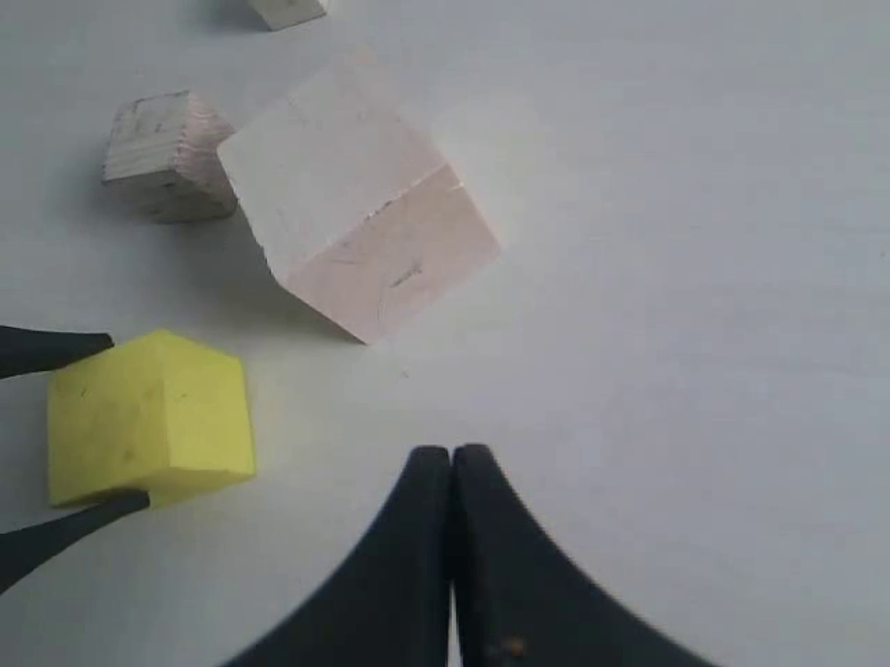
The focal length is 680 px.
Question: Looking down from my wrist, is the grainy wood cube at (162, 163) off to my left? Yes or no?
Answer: Yes

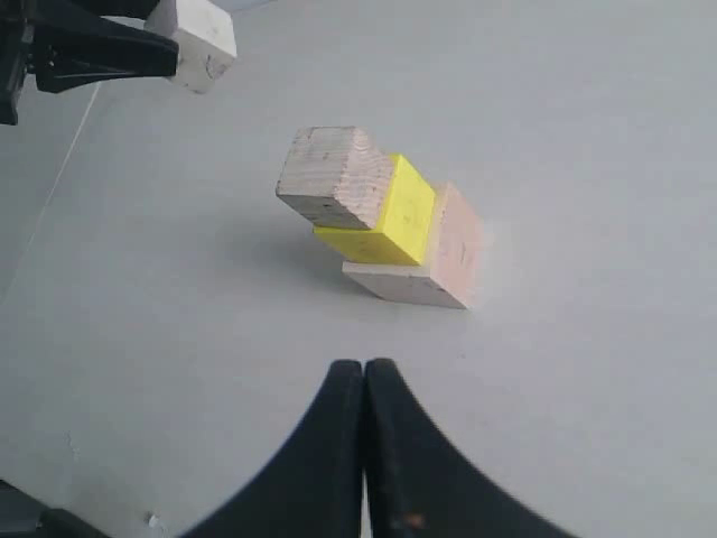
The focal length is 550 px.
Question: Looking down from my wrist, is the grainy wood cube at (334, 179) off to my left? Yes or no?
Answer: Yes

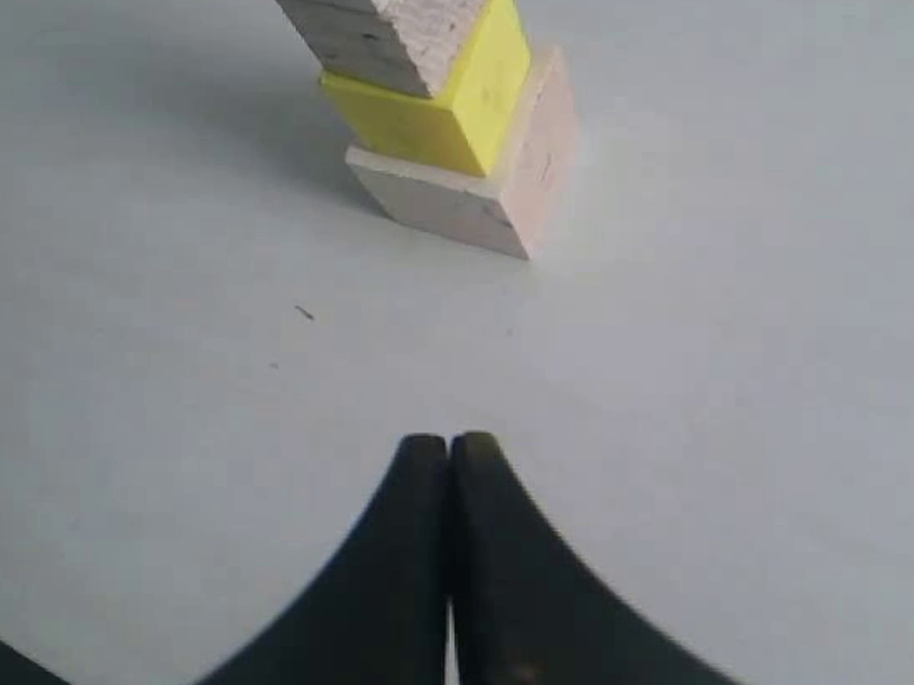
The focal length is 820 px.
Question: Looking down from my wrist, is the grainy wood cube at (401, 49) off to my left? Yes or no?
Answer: Yes

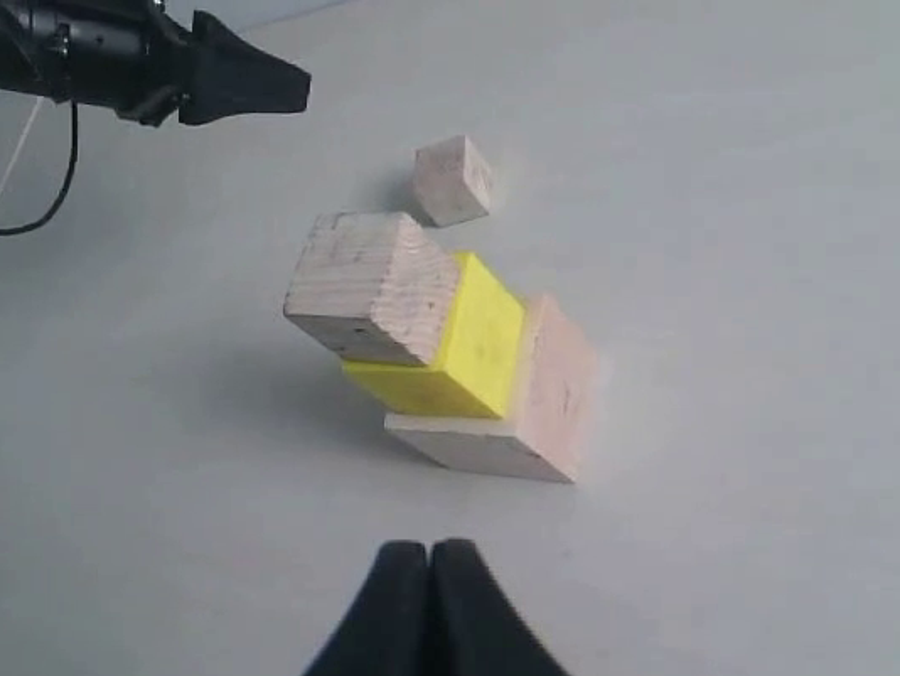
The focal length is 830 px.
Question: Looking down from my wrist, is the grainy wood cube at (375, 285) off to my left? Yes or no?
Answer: Yes

